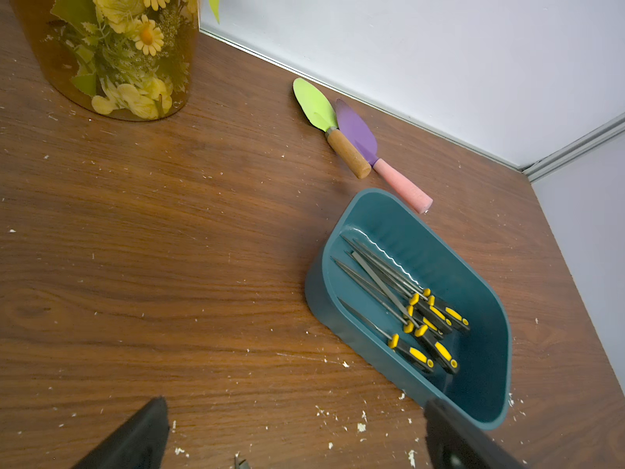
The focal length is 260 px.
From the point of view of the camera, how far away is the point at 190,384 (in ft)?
0.669

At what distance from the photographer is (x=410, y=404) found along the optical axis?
0.979 ft

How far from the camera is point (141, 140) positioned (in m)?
0.274

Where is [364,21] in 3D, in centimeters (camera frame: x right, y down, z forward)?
(7.5, -29.9, 43.1)

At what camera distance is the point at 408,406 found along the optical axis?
0.296m

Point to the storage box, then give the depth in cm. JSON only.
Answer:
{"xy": [317, 292], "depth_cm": 25.0}

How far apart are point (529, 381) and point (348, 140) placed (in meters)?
0.445

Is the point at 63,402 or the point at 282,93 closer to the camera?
the point at 63,402

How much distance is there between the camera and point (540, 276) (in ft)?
1.883

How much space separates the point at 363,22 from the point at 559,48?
1.114ft

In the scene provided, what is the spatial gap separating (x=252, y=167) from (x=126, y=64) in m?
0.147

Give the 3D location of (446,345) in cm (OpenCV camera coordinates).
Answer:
(17.6, 13.9, 35.6)

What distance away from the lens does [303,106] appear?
0.411 metres

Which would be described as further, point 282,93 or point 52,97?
point 282,93

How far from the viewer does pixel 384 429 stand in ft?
0.886

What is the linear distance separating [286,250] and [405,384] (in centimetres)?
18.0

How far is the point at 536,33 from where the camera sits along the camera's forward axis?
476 mm
